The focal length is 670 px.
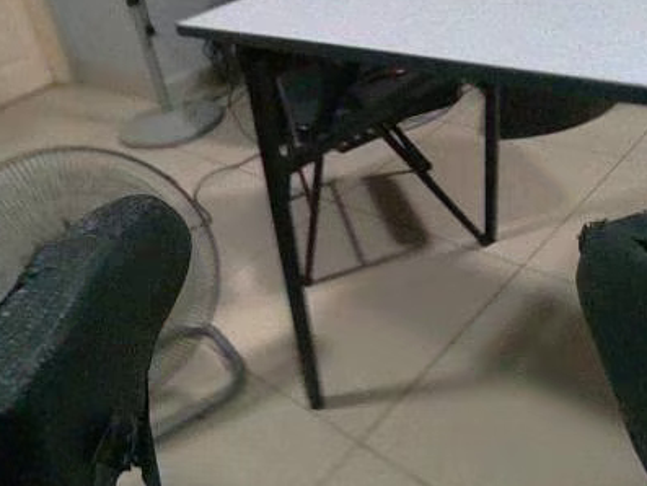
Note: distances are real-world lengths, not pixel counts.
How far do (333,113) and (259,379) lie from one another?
1.551ft

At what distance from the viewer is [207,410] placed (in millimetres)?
1123

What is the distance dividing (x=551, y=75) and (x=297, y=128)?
0.763 meters

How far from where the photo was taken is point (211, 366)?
3.935 ft

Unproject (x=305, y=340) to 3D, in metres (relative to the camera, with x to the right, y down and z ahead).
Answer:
(-0.028, 0.144, 1.011)

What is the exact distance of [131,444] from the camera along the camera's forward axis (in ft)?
0.257

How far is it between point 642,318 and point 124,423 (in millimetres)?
63

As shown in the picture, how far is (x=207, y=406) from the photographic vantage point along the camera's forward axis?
1125 millimetres

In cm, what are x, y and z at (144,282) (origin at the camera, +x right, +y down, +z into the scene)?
(-2.2, 0.5, 8.3)

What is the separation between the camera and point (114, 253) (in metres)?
0.077

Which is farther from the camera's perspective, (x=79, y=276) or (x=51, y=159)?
(x=51, y=159)

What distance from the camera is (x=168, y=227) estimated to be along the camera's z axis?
0.316ft

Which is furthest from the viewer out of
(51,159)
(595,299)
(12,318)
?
(51,159)

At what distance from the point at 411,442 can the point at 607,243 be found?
975mm

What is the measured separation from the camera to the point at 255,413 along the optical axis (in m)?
1.105

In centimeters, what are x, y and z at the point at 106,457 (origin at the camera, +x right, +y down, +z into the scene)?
(-2.4, 2.3, 7.4)

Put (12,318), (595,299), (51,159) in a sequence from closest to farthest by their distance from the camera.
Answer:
(12,318), (595,299), (51,159)

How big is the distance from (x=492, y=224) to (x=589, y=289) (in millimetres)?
1240

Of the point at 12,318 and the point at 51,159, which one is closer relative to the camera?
the point at 12,318

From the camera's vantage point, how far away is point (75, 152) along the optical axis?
952 millimetres

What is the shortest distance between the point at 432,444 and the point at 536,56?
0.676 metres

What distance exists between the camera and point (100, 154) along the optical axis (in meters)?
0.960
